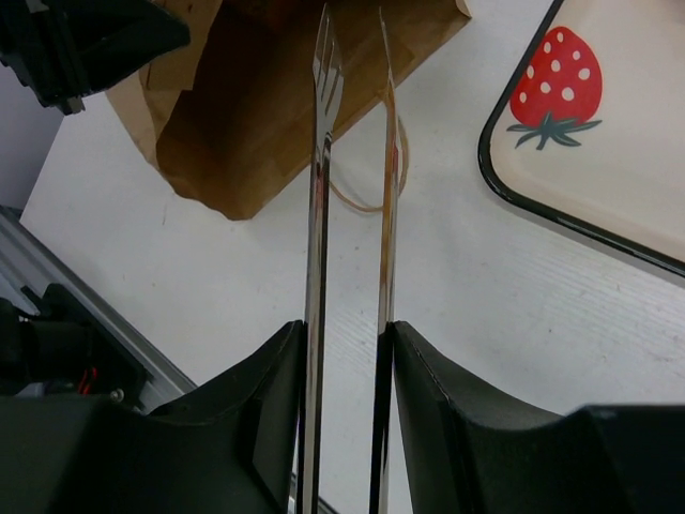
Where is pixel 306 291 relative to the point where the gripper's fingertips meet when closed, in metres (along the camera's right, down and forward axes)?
(-0.036, 0.006, 0.208)

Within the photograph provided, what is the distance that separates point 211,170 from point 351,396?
0.248m

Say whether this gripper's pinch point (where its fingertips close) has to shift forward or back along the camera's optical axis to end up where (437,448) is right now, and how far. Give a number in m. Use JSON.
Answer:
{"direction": "back", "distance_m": 0.070}

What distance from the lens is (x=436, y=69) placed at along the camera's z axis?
33.9 cm

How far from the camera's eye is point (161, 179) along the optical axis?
0.464 m

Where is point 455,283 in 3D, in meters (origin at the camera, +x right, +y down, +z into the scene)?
(0.076, 0.014, 0.308)

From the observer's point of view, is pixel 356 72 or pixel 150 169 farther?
pixel 150 169

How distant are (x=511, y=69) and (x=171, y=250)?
1.176 feet

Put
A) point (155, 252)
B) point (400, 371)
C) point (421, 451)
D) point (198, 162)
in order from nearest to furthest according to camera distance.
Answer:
point (421, 451), point (400, 371), point (198, 162), point (155, 252)

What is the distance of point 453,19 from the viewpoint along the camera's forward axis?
1.105ft

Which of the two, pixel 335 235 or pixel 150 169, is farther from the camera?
pixel 150 169

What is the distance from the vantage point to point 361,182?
1.161ft

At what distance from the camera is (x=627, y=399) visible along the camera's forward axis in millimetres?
252

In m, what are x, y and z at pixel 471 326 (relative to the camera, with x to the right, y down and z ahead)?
(0.085, 0.044, 0.299)

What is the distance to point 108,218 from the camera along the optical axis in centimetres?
49.6

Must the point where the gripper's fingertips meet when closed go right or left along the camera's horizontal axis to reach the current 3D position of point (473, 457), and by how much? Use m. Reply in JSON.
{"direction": "right", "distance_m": 0.018}

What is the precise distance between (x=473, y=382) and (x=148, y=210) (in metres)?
0.460

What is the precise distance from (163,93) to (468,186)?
224 millimetres

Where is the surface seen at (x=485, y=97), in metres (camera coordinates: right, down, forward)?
(0.102, -0.126, 0.318)

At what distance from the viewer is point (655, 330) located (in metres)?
0.251

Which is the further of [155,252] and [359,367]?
[155,252]

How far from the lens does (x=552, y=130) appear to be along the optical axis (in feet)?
0.952

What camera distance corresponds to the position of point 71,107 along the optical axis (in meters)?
0.205

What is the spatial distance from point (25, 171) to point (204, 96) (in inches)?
13.80

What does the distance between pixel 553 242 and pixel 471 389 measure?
22.9 cm

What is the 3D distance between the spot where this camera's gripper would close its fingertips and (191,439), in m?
0.107

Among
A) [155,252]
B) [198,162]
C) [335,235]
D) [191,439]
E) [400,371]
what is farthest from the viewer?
[155,252]
